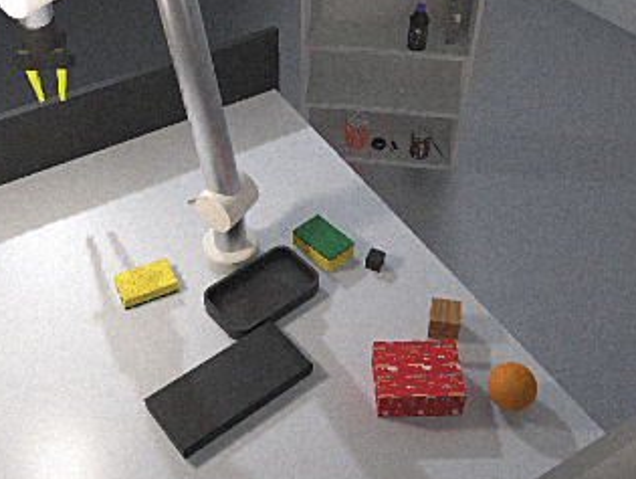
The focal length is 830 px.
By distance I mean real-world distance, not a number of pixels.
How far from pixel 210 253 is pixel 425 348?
1.354 ft

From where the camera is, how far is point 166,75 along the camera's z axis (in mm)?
1672

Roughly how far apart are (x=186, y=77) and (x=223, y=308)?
0.413 metres

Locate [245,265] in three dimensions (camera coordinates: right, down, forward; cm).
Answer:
(-12.8, 4.5, 146.1)

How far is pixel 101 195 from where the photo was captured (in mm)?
1615

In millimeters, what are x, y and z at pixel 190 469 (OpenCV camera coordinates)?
(-185, 333, 1231)

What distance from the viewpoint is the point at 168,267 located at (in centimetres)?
145.6

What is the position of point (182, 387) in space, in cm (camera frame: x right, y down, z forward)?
(-20.9, 22.5, 129.4)

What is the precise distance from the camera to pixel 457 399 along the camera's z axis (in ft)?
4.165

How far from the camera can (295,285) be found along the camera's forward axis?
4.811 feet

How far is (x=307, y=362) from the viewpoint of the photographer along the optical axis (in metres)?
1.330

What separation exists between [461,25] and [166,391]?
191.4 centimetres

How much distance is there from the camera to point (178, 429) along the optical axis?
4.085ft

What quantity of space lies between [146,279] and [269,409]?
12.63 inches

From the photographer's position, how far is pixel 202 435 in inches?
48.80

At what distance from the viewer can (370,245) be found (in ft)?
5.053
